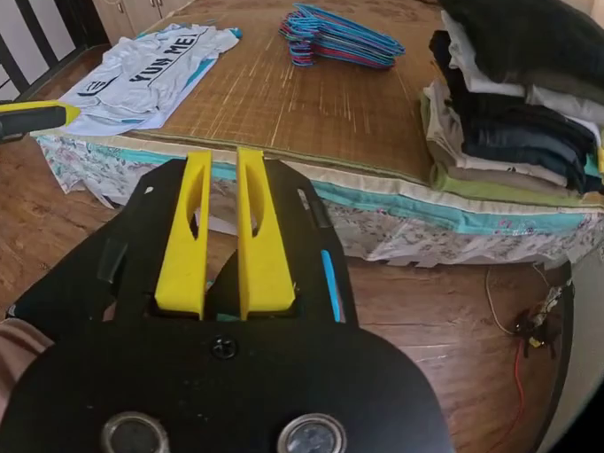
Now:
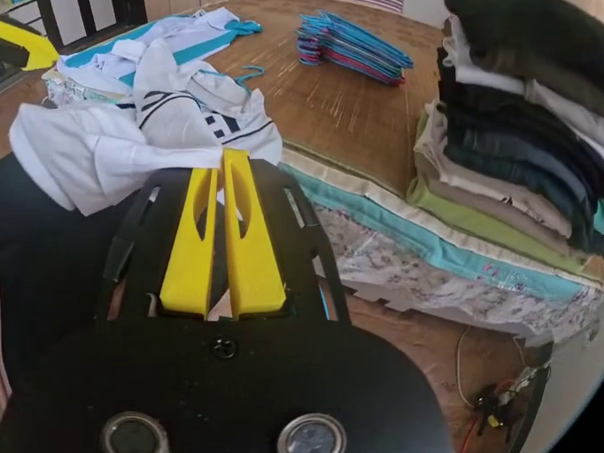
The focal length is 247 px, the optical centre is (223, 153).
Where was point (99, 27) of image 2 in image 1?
[60, 56]
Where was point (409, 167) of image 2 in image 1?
[426, 156]
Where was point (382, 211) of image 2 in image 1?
[414, 202]
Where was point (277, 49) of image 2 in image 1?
[267, 53]
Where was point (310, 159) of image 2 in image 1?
[345, 171]
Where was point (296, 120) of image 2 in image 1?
[319, 134]
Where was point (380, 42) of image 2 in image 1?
[369, 33]
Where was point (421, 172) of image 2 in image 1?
[438, 160]
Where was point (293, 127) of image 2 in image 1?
[319, 142]
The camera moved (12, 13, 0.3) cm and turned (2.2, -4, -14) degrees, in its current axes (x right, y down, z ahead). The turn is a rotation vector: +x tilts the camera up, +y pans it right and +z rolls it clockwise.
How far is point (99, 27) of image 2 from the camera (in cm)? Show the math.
In image 1: (60, 56)
Lens distortion: too large to triangulate
Estimated depth: about 369.3 cm
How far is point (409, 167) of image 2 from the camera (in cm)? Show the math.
In image 1: (426, 156)
Lens distortion: too large to triangulate
Estimated depth: about 50.9 cm
